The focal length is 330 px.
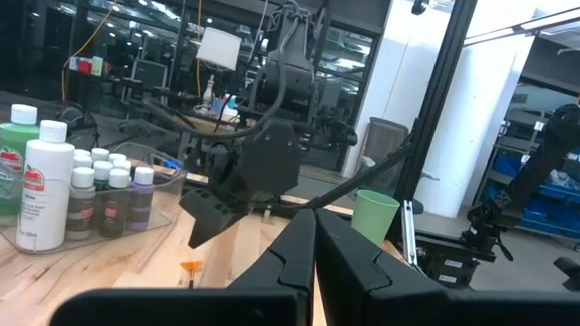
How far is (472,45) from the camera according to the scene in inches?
145.65

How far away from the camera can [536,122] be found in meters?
4.225

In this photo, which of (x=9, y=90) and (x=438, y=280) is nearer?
(x=438, y=280)

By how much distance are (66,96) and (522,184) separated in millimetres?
4532

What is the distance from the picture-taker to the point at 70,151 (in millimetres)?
404

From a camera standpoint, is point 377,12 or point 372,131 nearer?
point 372,131

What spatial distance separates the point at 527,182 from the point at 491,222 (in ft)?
0.419

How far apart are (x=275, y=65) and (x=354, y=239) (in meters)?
0.339

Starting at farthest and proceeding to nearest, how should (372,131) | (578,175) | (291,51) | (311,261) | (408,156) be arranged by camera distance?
(578,175)
(372,131)
(408,156)
(291,51)
(311,261)

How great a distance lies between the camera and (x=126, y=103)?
3892 millimetres

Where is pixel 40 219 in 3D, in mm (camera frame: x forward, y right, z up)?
(397, -308, -70)

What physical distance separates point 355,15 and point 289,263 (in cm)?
452.5

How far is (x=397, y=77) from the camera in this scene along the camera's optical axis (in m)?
4.062

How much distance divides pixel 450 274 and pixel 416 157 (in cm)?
31.8

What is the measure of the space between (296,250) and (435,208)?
4.303 meters

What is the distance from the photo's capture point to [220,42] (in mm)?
2025

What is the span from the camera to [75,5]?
372.6 centimetres

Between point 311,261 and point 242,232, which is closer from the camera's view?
point 311,261

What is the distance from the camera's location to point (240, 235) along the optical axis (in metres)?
0.613

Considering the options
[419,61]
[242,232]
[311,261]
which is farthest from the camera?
[419,61]

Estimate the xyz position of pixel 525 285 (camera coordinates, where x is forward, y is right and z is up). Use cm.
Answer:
(296.5, 217.7, -113.3)

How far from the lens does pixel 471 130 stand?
3.767m

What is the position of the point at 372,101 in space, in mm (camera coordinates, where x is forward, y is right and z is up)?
(4123, 1050, 776)
